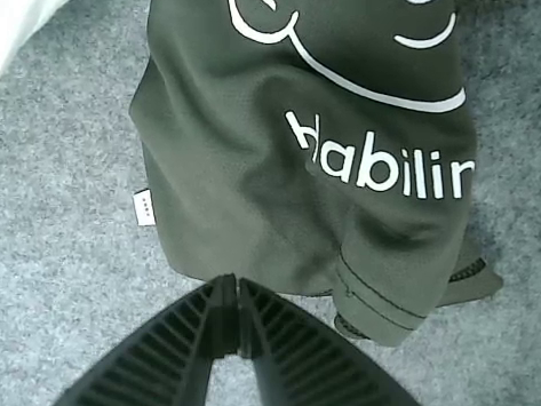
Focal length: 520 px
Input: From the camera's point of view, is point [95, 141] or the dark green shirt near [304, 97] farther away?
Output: Point [95, 141].
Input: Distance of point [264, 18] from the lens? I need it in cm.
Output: Roughly 15.1 cm.
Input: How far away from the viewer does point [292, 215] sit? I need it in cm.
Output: Roughly 16.9 cm.
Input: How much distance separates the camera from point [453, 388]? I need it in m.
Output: Roughly 0.226 m.
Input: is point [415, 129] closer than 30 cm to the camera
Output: Yep.
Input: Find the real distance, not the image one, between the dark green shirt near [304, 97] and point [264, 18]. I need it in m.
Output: Roughly 0.026 m.
